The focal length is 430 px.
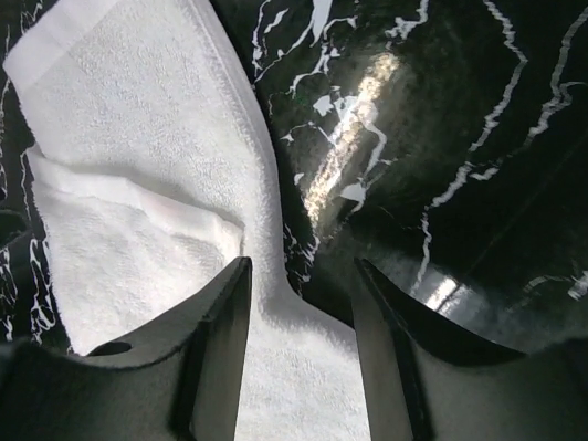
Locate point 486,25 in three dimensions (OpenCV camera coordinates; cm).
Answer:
(5.6, -5.7, 12.2)

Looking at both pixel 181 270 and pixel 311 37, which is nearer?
pixel 311 37

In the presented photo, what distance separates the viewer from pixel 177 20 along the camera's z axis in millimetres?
169

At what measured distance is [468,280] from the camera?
0.486ft

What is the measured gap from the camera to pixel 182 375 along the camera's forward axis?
70mm

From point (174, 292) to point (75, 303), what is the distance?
6.3 cm

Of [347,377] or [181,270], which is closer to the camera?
[347,377]

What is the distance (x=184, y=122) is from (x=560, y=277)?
152mm

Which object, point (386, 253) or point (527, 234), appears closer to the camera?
point (527, 234)

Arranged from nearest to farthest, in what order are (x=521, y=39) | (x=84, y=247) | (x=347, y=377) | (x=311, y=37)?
(x=521, y=39), (x=311, y=37), (x=347, y=377), (x=84, y=247)

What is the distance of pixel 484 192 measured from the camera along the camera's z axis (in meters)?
0.137

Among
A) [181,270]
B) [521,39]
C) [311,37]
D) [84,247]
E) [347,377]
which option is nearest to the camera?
[521,39]

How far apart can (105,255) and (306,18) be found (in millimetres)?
157

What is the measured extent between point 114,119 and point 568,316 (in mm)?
197

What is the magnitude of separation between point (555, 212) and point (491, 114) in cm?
3.5

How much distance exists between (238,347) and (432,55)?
0.106 m

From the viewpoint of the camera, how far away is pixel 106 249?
227 mm

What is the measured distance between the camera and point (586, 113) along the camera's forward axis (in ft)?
0.381

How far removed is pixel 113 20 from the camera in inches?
7.03

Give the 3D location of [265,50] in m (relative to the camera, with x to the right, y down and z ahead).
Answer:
(-0.011, -0.064, 0.162)

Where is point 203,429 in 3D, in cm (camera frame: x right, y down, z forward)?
(-1.7, 4.0, 8.3)

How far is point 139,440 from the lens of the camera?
59 mm

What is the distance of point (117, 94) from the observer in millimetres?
192
